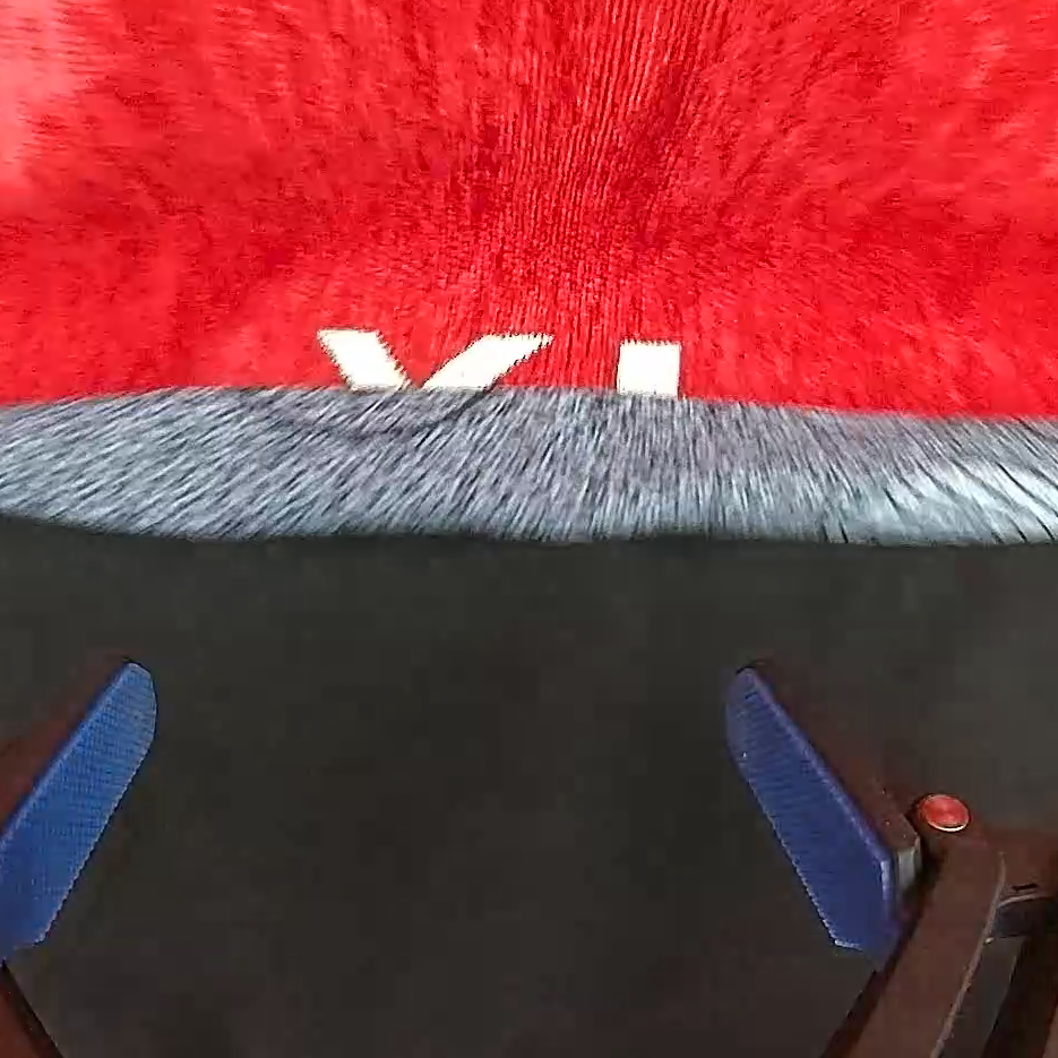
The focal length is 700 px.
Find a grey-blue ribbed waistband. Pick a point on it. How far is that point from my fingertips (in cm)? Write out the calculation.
Where the fingertips would meet: pixel (431, 636), depth ~ 13.1 cm
Grey-blue ribbed waistband: pixel (488, 464), depth ~ 15.4 cm
Forward = object depth - fingertip depth = 15.4 - 13.1 = 2.3 cm
Right of the fingertips ~ 1.2 cm
Down from the fingertips ~ -3.2 cm
Total distance = sqrt(forward**2 + right**2 + down**2) = sqrt(2.3**2 + 1.2**2 + (-3.2)**2) = 4.1 cm
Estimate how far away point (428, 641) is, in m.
0.138
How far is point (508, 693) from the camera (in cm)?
13.3
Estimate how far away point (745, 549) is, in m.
0.143
